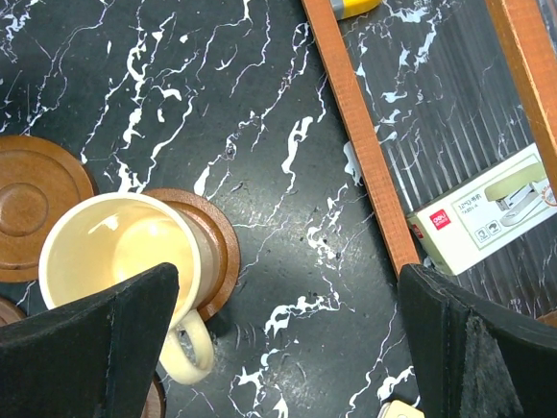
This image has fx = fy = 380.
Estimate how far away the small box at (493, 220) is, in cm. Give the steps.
Physical size ≈ 5.5 cm
Edges: (470, 180), (507, 243)
Size in pixels = sqrt((507 - 470)^2 + (243 - 180)^2) = 73 px
Depth = focal length * physical size / size in pixels = 380 * 5.5 / 73 = 28.6 cm
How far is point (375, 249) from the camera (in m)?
0.317
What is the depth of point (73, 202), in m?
0.282
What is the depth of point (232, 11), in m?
0.316
